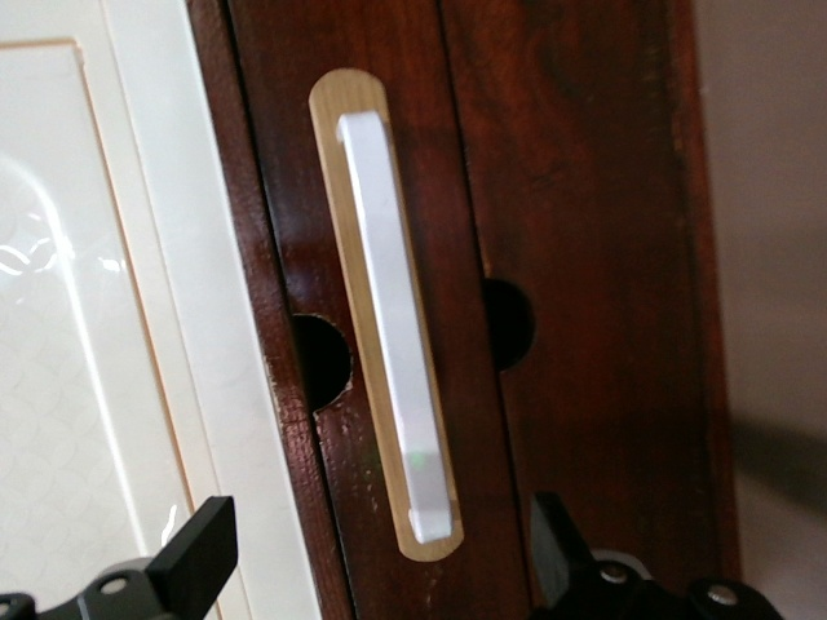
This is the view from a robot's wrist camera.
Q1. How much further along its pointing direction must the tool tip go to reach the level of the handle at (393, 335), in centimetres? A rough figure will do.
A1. Around 2 cm

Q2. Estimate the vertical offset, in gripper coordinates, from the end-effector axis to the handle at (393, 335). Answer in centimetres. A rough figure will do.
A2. 4 cm up

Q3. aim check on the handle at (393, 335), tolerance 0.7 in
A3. No

